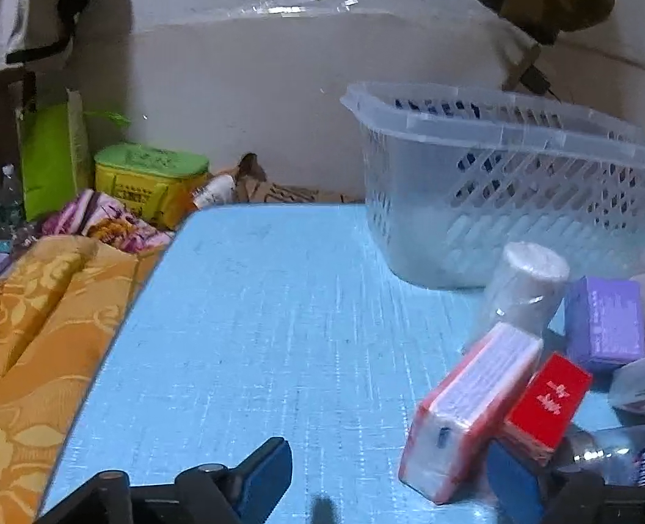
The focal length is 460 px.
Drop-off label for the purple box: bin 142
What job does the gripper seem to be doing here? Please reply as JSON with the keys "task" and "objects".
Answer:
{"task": "probably picking up small items from the table, perhaps to put them in the basket", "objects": ["red-and-white pack", "red box", "purple box", "wrapped white cylinder", "clear plastic basket"]}
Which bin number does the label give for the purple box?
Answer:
The label gives bin 142 for the purple box.
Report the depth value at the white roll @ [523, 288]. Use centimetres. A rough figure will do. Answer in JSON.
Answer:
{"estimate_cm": 21}
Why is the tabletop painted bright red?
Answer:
The tabletop isn't red; it is light blue.
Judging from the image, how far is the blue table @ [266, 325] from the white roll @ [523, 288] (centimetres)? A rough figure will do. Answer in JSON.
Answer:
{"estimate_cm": 16}
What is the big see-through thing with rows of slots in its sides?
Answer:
It is a translucent plastic basket.
